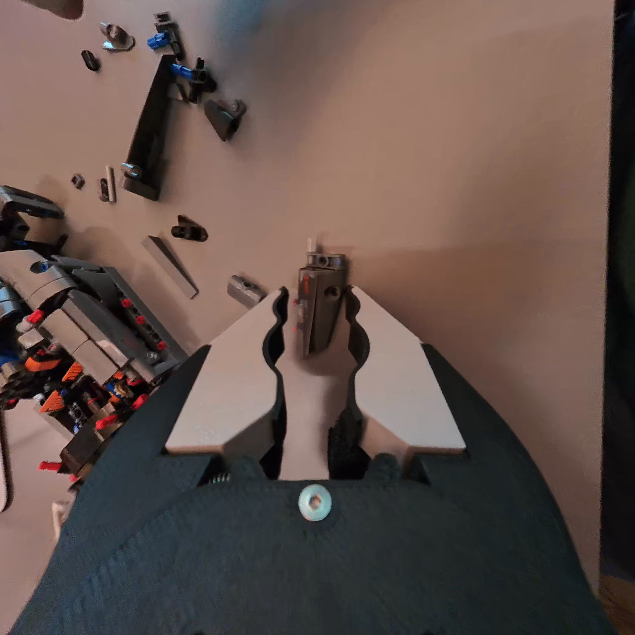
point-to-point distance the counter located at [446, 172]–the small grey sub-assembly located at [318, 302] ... 9.4 centimetres
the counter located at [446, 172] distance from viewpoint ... 13.6 centimetres
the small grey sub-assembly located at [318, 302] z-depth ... 14.7 centimetres
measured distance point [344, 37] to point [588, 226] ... 15.6 centimetres
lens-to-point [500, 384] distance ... 13.8 centimetres
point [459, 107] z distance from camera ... 13.2 centimetres
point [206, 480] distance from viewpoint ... 5.8 centimetres
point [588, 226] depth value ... 12.3 centimetres
